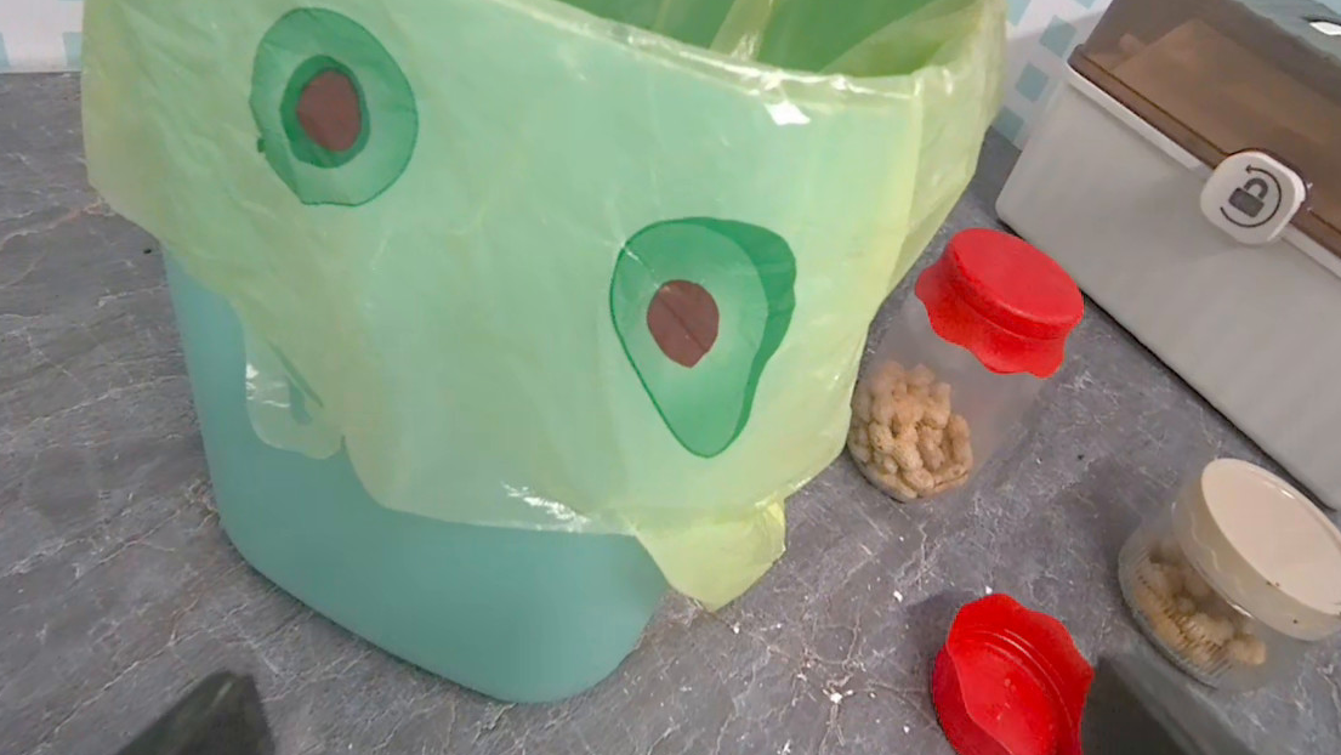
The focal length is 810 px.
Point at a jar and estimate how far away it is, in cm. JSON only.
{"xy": [973, 342], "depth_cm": 36.5}
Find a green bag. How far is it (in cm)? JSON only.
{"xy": [552, 171], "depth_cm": 14.5}
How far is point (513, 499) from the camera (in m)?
0.186
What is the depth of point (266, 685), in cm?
28.8
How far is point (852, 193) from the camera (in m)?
0.146
